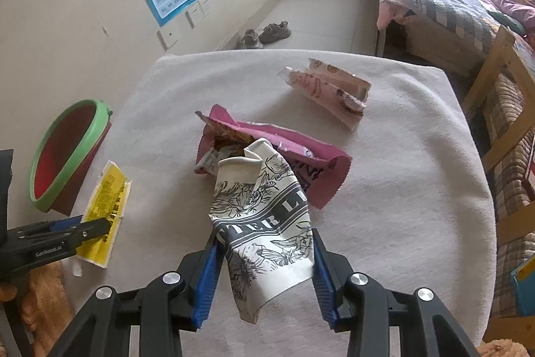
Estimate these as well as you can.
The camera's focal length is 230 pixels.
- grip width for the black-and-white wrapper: 0.044 meters.
